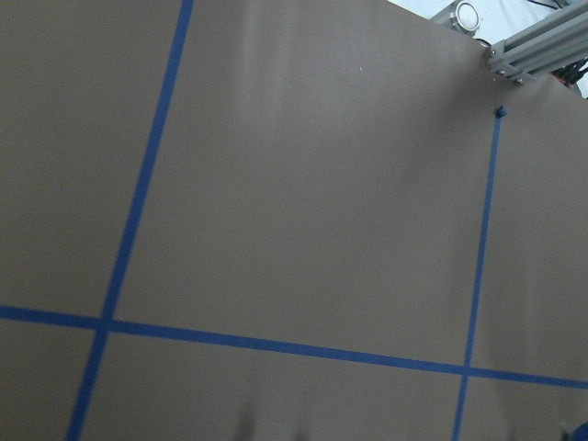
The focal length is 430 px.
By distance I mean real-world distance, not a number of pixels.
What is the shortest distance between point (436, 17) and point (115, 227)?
1.303 ft

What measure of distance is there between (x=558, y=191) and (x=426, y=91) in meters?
0.260

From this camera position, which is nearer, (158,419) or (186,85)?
(186,85)

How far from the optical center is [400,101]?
0.456m

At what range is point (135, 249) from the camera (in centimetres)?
36.1

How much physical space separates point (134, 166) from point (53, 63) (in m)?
0.094

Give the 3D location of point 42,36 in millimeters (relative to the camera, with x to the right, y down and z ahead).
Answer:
(-186, -138, 314)

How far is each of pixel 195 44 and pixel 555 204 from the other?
1.660 ft

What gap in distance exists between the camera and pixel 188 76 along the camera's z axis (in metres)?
0.362

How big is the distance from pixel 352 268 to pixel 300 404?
15.3 cm

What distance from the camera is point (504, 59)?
1.625 feet

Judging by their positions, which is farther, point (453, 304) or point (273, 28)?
point (453, 304)

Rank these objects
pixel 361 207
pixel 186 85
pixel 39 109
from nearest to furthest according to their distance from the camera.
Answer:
pixel 39 109 < pixel 186 85 < pixel 361 207

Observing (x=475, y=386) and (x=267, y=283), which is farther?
(x=475, y=386)

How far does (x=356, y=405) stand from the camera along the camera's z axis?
48.0cm

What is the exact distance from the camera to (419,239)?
489mm

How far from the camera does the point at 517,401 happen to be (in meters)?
0.599

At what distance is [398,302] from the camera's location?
0.487m

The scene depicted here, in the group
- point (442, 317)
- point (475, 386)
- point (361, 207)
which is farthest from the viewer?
point (475, 386)

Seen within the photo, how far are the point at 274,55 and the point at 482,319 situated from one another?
41.0cm

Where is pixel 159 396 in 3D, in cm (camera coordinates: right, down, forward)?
(-12.2, 15.6, 38.4)

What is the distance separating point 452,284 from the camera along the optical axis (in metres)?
0.518

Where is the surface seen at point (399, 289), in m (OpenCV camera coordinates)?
(0.119, 0.076, 0.486)
